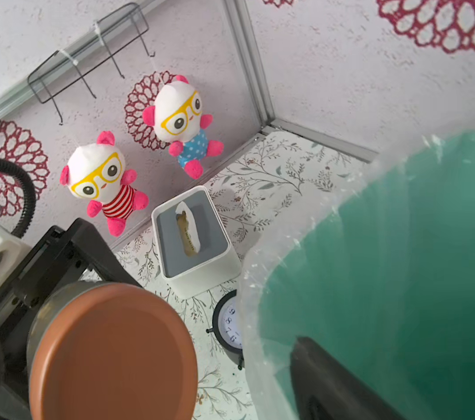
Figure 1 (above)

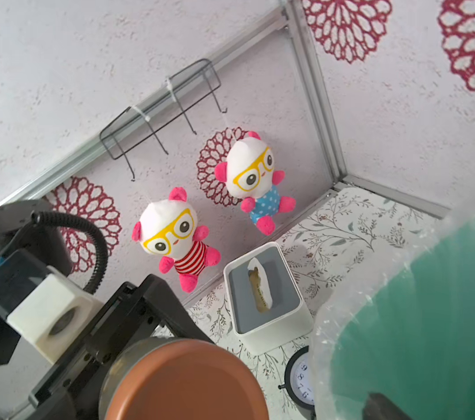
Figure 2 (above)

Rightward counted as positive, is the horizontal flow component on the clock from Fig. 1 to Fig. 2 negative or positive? positive
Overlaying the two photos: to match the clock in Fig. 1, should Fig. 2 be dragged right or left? left
